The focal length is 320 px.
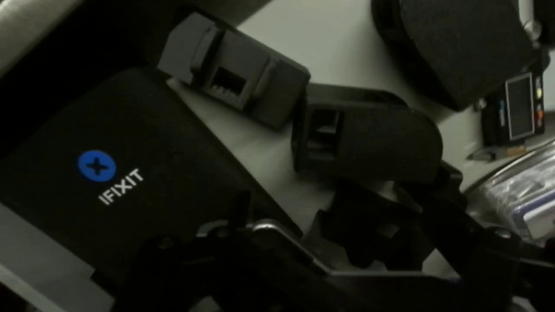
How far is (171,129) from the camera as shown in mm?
190

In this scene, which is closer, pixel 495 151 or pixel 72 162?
pixel 72 162

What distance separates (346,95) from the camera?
6.95 inches

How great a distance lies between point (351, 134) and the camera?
6.58 inches

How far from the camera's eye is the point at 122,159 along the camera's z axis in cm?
19.1

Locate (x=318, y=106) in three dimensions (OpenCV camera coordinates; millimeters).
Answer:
(20, -26, 162)

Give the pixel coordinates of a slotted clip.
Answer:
(234, 73)

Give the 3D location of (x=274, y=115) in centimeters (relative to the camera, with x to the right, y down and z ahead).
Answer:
(-0.3, -2.5, 18.6)

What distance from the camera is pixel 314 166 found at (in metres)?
0.172

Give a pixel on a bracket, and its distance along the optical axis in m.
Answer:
(368, 234), 0.213 m

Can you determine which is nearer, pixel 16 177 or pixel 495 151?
pixel 16 177

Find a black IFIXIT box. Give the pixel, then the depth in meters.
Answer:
[130, 143], 0.188 meters

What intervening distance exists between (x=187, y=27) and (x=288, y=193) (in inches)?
5.17

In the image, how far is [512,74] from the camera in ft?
0.544

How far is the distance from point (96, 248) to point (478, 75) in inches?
10.04

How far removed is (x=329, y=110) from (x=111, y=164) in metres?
0.133

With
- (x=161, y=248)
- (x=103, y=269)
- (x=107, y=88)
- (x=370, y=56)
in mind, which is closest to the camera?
(x=161, y=248)

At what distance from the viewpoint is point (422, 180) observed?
0.181 m

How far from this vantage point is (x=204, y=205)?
0.213 m

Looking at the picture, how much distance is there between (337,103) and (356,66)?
53 mm
